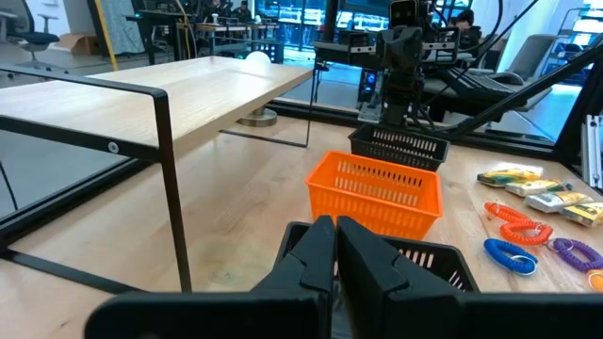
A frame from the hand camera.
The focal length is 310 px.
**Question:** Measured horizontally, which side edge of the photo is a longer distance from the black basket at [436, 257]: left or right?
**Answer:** left

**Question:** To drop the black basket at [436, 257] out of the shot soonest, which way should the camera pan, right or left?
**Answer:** left

